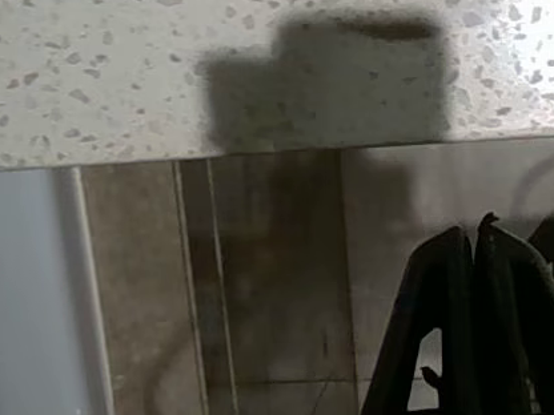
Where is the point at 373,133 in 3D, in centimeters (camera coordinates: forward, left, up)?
(25.7, -2.9, 2.1)

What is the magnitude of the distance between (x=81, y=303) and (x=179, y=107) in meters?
0.32

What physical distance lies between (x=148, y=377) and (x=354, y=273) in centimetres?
60.6

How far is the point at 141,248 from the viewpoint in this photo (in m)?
0.59

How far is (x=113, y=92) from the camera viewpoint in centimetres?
27.3

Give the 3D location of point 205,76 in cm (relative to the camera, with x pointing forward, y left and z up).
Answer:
(26.6, 2.0, 3.8)

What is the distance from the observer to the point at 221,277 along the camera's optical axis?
0.68 m

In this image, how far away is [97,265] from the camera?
569mm

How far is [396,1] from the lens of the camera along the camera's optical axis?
25.0cm

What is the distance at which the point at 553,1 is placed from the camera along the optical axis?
240mm

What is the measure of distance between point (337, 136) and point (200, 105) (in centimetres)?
4.2

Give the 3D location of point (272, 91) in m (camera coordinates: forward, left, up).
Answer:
(0.262, 0.001, 0.034)

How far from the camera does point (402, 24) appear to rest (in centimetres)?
25.0

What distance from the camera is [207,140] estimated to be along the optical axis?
269 mm

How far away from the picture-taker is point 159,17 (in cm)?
26.6
